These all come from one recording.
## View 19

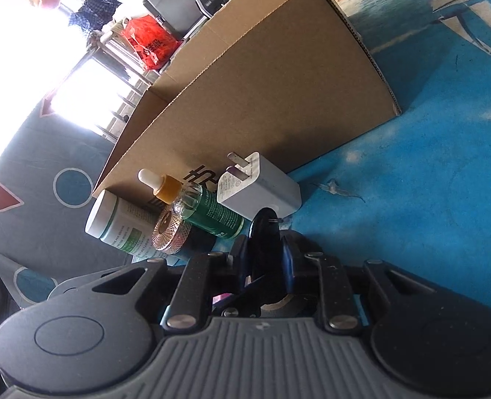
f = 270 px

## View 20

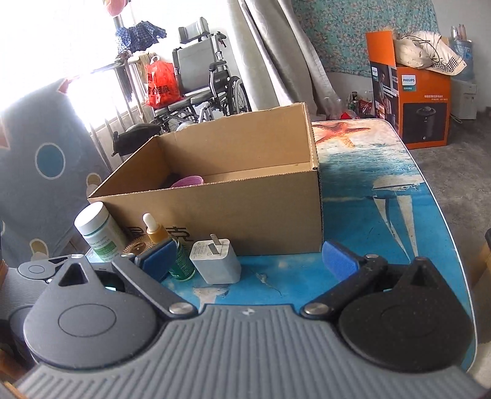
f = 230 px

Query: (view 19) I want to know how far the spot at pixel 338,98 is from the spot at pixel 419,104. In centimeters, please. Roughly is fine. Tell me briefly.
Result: Just about 7 centimetres.
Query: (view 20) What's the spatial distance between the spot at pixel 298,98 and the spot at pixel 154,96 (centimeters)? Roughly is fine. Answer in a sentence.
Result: It's about 95 centimetres.
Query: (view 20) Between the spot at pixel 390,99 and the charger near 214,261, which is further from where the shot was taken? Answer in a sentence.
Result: It would be the spot at pixel 390,99.
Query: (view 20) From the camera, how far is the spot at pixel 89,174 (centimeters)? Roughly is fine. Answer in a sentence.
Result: The depth is 128 centimetres.
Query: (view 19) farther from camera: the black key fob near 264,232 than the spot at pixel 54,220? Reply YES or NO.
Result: NO
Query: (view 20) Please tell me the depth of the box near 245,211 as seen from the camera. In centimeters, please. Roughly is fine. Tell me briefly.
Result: 24 centimetres or so.
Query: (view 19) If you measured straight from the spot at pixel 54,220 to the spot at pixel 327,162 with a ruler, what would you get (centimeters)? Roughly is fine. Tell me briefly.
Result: Around 138 centimetres, point to point.
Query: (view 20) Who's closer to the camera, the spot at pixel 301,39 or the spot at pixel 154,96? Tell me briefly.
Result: Looks like the spot at pixel 301,39.
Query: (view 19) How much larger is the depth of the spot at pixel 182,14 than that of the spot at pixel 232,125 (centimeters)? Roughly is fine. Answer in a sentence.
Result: The gap is 130 centimetres.
